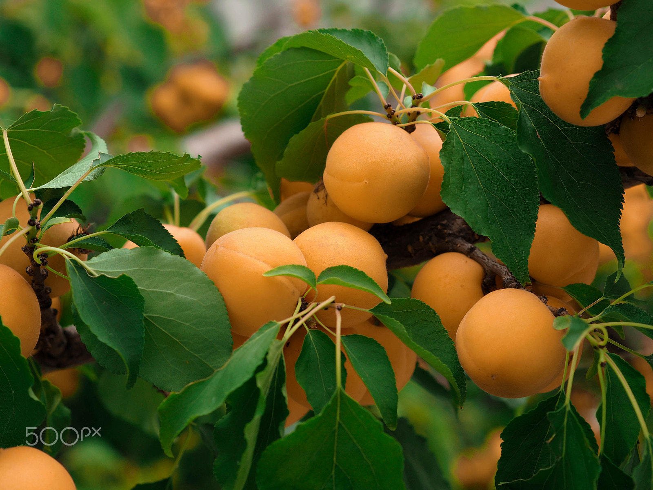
Could you tell me the width of the ripe yellow apricot at (511, 344)?

roughly 3.8 cm

What's the distance from my viewpoint to the green leaf at (571, 165)?

roughly 27.2 cm

How much does the green leaf at (571, 165) measure along its longest side?

roughly 7.7 cm

Depth estimate for the ripe yellow apricot at (511, 344), please.

roughly 26.0 cm

